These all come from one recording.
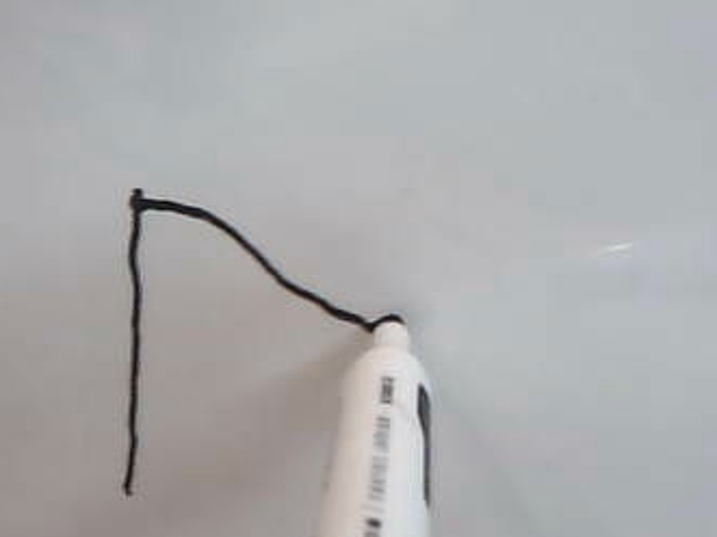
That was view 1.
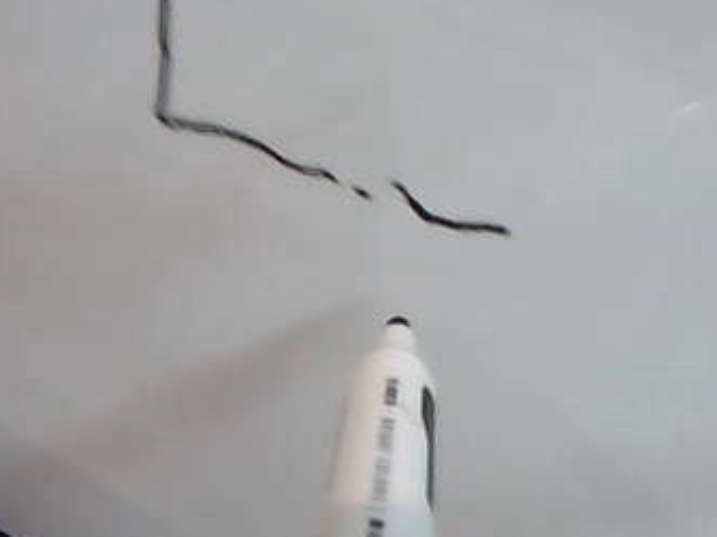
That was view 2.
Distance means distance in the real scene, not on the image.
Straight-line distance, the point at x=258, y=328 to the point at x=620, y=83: 11cm.
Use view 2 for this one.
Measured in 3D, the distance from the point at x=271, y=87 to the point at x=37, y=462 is 17cm.
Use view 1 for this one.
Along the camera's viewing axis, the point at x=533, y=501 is 19cm out.
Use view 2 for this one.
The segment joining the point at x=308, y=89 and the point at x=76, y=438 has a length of 15cm.
